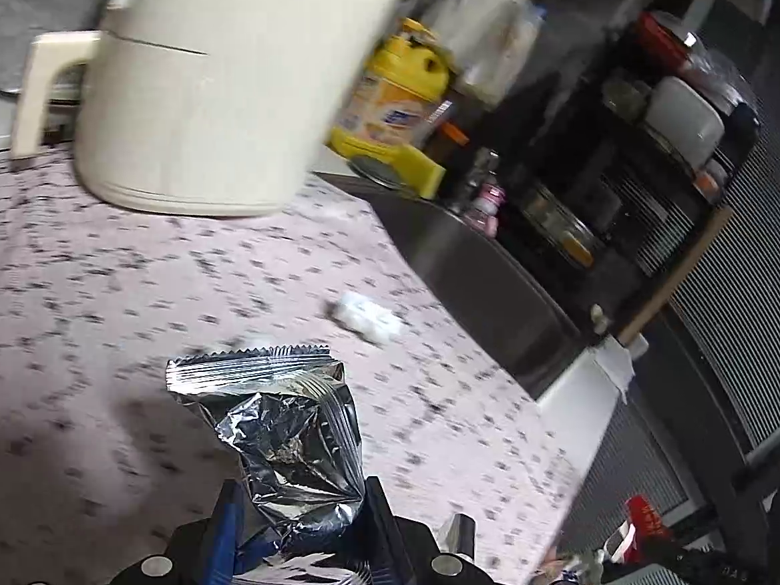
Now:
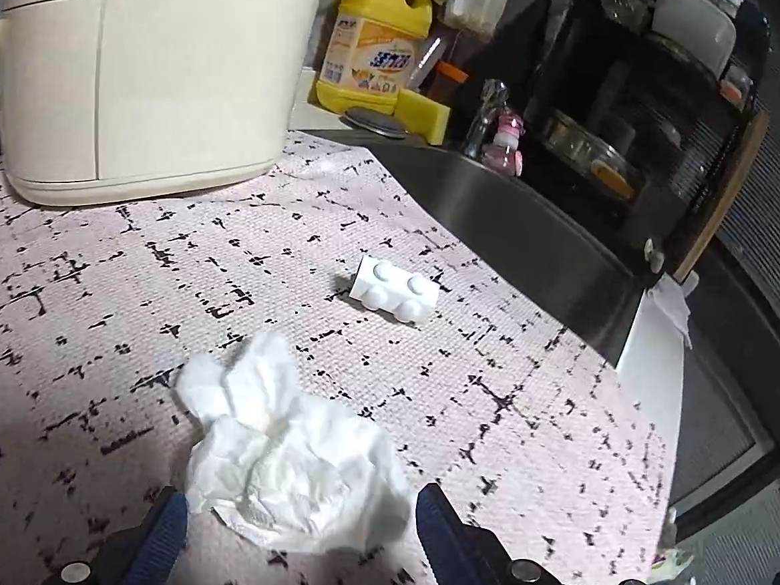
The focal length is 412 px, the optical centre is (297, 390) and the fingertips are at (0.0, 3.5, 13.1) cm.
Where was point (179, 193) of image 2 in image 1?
[217, 217]
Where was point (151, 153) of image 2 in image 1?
[204, 181]
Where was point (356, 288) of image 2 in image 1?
[340, 312]
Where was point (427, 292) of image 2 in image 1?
[392, 323]
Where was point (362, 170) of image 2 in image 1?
[358, 219]
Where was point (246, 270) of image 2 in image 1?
[264, 286]
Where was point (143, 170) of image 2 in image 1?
[196, 194]
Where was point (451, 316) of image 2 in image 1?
[407, 343]
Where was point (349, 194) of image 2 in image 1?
[345, 238]
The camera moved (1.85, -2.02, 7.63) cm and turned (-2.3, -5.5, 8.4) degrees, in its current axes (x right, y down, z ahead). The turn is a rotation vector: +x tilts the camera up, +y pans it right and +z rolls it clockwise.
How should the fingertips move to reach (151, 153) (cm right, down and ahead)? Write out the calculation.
In image 1: (204, 181)
Lens distortion: too large to triangulate
Depth ≈ 18.9 cm
Right of the camera ≈ -8.0 cm
Down from the camera ≈ -13.1 cm
From the fingertips = (right, down, depth) − fingertips = (-8.0, -13.1, 18.9) − (0.0, 3.5, 13.1) = (-8.0, -16.6, 5.8) cm
Between the fingers? no
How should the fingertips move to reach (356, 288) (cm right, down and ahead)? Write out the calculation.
In image 1: (340, 312)
Lens distortion: too large to triangulate
Depth ≈ 19.2 cm
Right of the camera ≈ 2.8 cm
Down from the camera ≈ -4.9 cm
From the fingertips = (right, down, depth) − fingertips = (2.8, -4.9, 19.2) − (0.0, 3.5, 13.1) = (2.8, -8.4, 6.1) cm
Between the fingers? no
